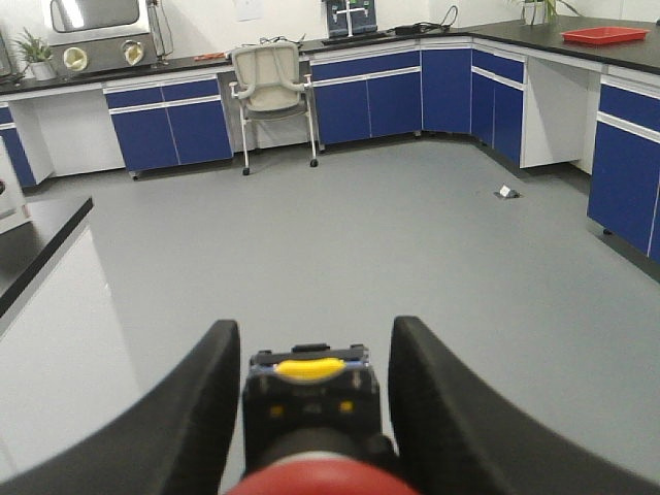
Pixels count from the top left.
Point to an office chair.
(273, 81)
